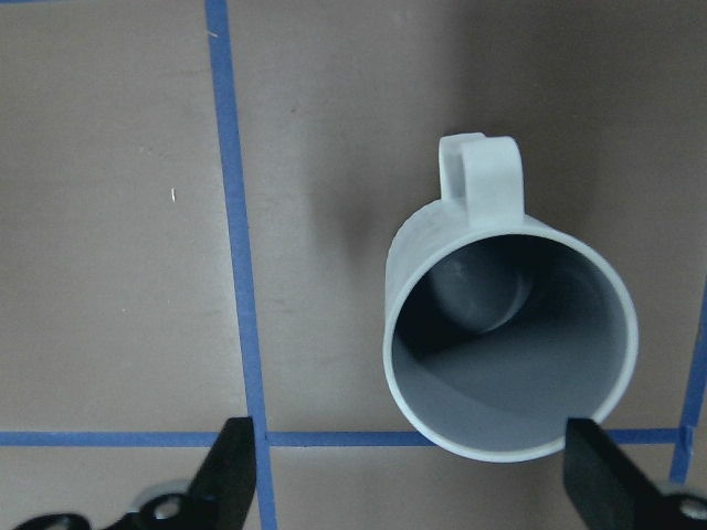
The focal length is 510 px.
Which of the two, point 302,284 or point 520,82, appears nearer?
point 520,82

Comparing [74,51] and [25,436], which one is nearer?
[74,51]

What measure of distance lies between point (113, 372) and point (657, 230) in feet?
0.968

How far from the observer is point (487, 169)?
164mm

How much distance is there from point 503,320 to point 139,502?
0.242 metres

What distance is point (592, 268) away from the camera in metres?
0.177

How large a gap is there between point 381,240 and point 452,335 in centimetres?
6.1

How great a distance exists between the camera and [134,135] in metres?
0.246

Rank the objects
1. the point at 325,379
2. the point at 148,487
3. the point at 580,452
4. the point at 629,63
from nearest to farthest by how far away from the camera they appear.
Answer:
the point at 580,452
the point at 629,63
the point at 325,379
the point at 148,487

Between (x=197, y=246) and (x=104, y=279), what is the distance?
0.178 feet

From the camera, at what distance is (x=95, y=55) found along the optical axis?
0.236 meters

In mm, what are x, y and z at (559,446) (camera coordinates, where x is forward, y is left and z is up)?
(180, -71, -63)

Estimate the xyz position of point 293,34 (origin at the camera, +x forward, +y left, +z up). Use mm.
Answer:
(230, 28, 104)

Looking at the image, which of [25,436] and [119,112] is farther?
[25,436]

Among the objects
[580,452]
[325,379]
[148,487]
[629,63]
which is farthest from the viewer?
[148,487]

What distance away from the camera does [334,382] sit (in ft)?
0.925

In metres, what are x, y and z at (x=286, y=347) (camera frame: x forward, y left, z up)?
(0.277, 0.038, -0.043)

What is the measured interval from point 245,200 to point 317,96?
0.061 m

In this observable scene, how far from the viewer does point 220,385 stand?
0.285m

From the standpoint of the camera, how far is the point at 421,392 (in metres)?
0.201

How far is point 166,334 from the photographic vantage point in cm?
27.7

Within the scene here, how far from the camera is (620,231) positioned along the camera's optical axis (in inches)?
9.89

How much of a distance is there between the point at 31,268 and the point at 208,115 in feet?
0.416
